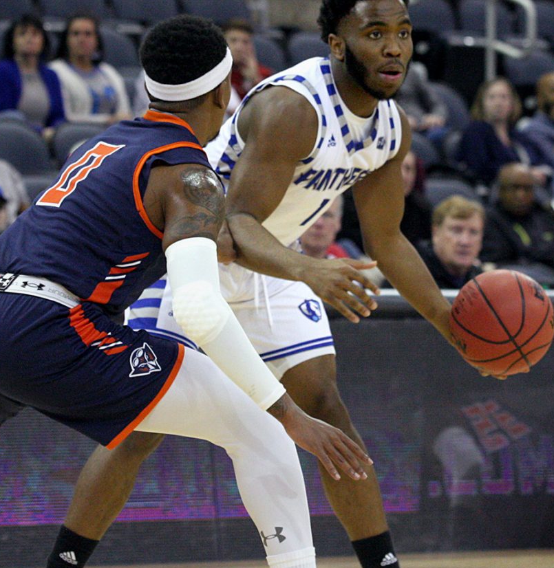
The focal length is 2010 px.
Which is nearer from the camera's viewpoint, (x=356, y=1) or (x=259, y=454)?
(x=259, y=454)

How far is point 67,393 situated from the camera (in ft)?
15.6

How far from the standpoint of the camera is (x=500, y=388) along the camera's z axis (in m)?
8.23

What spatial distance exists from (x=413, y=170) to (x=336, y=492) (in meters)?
6.27

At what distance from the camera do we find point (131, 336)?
4.90 m

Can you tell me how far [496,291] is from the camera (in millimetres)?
5982

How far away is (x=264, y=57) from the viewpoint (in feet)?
49.8

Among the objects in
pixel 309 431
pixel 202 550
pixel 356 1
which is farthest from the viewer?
pixel 202 550

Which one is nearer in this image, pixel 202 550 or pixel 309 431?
pixel 309 431

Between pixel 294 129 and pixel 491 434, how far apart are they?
2.72 m

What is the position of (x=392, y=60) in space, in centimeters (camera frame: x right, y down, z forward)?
(34, -65, 588)

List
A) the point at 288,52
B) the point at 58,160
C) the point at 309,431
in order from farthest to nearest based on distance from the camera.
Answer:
the point at 288,52 > the point at 58,160 > the point at 309,431

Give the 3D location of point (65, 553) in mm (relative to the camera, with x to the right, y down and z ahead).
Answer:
(-616, 783, 5837)

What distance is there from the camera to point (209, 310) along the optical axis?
4453 mm

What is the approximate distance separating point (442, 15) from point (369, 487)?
13.2 metres

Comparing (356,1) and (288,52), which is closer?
(356,1)

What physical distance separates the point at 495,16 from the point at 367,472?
1359cm

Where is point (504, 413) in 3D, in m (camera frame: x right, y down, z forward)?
(0.93, 0.53, 8.23)

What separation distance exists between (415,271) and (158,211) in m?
2.00

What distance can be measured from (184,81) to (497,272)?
158 centimetres

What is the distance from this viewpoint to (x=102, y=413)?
4828 millimetres

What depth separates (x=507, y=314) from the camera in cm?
589

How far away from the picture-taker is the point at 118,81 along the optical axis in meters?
13.4
